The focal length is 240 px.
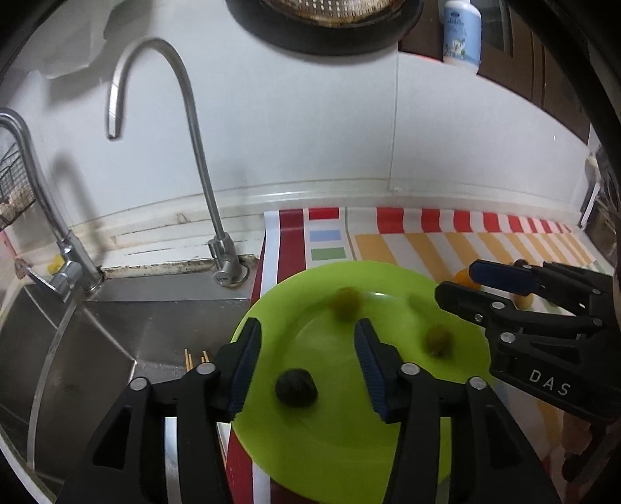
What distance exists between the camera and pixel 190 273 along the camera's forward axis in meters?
0.296

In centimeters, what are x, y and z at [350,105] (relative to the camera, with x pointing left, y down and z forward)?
(-5.2, -19.4, 24.2)

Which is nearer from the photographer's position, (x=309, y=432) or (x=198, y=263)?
(x=309, y=432)

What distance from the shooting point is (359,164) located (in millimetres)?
298

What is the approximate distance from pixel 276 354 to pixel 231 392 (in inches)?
4.50

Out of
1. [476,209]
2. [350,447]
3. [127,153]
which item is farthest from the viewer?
[476,209]

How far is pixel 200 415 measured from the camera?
2.16 inches

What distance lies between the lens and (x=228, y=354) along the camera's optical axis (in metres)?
0.091

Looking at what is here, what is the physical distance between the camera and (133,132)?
0.228 metres

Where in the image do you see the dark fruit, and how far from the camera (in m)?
[297,387], 0.146 m

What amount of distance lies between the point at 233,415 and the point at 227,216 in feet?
0.960

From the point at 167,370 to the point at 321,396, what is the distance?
159 millimetres

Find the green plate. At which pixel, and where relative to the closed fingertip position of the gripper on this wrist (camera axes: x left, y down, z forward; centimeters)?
[349,457], offset (-2.8, 9.5, -1.1)

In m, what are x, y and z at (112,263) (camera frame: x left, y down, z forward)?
(0.332, -0.001, 0.305)

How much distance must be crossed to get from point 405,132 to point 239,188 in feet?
0.785

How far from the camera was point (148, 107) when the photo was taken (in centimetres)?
20.9

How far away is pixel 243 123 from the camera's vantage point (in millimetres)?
250

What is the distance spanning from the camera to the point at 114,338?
219 millimetres

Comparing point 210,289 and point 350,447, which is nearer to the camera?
point 350,447
